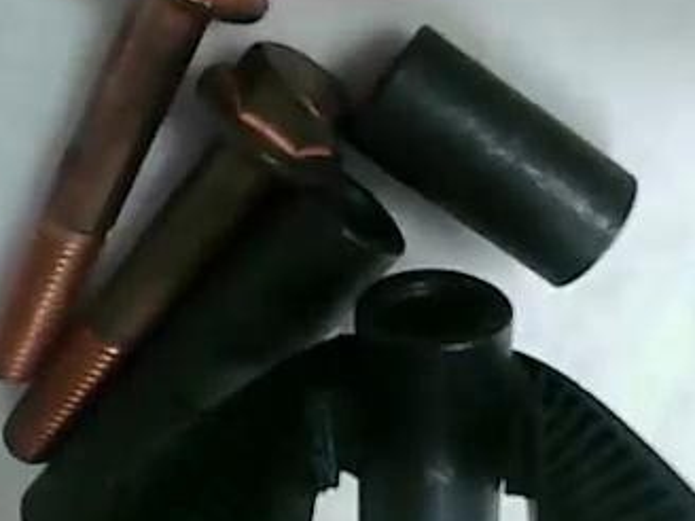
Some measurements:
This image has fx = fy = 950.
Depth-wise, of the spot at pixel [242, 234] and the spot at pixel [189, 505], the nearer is the spot at pixel [189, 505].
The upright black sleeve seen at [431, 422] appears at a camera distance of 11 cm.
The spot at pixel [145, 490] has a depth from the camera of 10 cm.
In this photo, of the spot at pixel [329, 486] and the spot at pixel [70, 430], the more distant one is the spot at pixel [70, 430].
